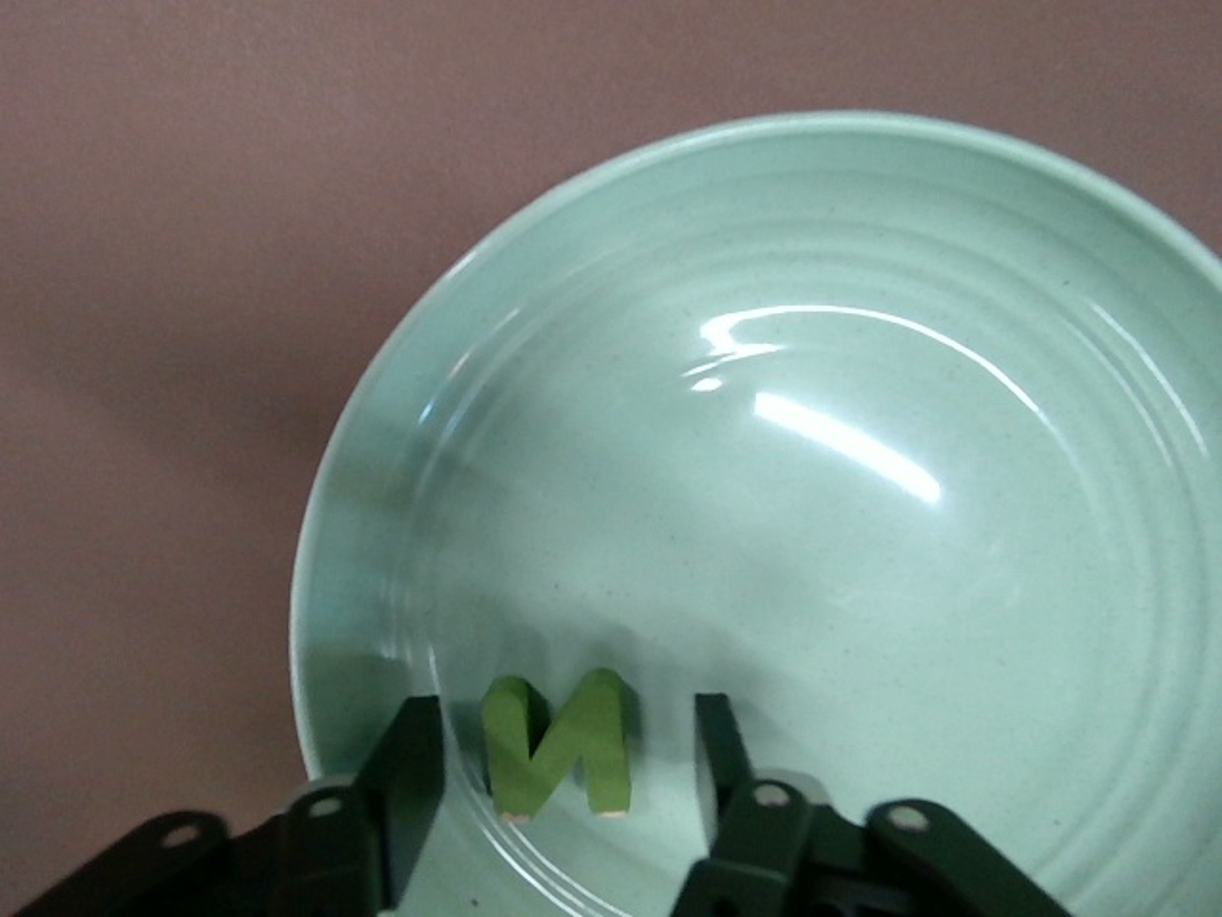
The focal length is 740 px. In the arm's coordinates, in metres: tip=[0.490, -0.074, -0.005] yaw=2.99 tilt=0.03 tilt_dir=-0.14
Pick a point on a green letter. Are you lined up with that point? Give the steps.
Green letter: pixel (527, 765)
Spot straight below the gripper: (567, 730)
Offset right in the image: about -0.007 m
Offset up in the image: about -0.003 m
Image right, in the arm's axes = (cos(yaw), sin(yaw)) = (cos(2.99), sin(2.99)) = (-0.989, 0.151)
Image up, in the arm's axes = (-sin(yaw), cos(yaw)) = (-0.151, -0.989)
Move = offset right * image right + offset up * image up = -0.007 * (-0.989, 0.151) + (-0.003) * (-0.151, -0.989) = (0.007, 0.002) m
Target = tip + move = (0.490, -0.074) + (0.007, 0.002) = (0.497, -0.072) m
Distance to move = sqrt(0.007^2 + 0.002^2) = 0.007 m
Lined up (within 0.02 m)? 0.007 < 0.02, so yes
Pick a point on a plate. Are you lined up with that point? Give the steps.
Plate: pixel (816, 419)
Spot straight below the gripper: (567, 730)
Offset right in the image: about 0.053 m
Offset up in the image: about 0.069 m
Image right, in the arm's axes = (cos(yaw), sin(yaw)) = (cos(2.99), sin(2.99)) = (-0.989, 0.151)
Image up, in the arm's axes = (-sin(yaw), cos(yaw)) = (-0.151, -0.989)
Move = offset right * image right + offset up * image up = 0.053 * (-0.989, 0.151) + 0.069 * (-0.151, -0.989) = (-0.063, -0.060) m
Target = tip + move = (0.490, -0.074) + (-0.063, -0.060) = (0.427, -0.134) m
Distance to move = sqrt((-0.063)^2 + (-0.060)^2) = 0.087 m
Lined up (within 0.02 m)? 0.087 >= 0.02, so no
